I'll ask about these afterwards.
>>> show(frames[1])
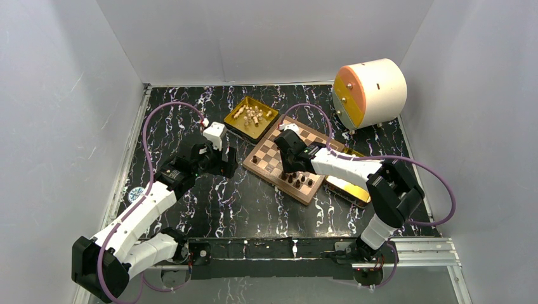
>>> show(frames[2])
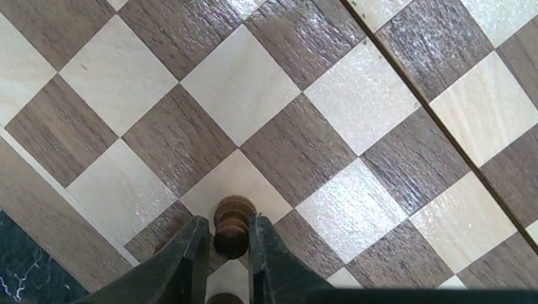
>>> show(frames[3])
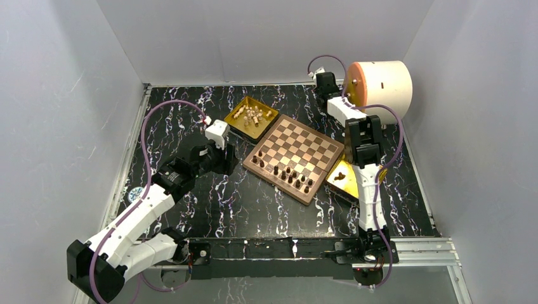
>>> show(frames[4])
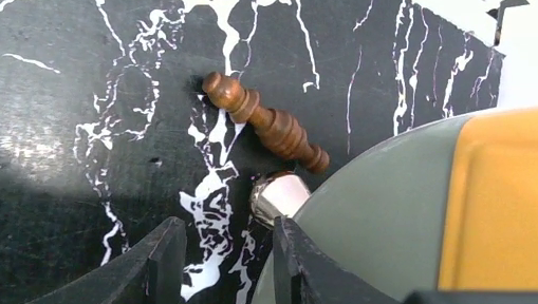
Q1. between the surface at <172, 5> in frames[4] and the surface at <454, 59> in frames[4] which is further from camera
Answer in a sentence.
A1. My answer is the surface at <454, 59> in frames[4].

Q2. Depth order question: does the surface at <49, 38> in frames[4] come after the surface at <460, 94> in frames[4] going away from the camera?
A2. nope

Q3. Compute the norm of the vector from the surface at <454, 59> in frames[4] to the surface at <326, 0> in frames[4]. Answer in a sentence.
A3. I'd say 12.1 cm.

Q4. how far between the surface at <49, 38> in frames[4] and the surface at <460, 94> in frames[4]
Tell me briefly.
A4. About 25.2 cm apart.

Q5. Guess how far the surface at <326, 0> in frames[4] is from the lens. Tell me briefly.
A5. 21.7 cm or so.

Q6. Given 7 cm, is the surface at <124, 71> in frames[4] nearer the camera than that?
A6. nope

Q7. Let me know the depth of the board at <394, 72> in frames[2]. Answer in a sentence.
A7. It's roughly 15.8 cm from the lens.

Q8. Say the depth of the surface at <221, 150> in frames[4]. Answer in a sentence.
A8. It's about 18.4 cm away.

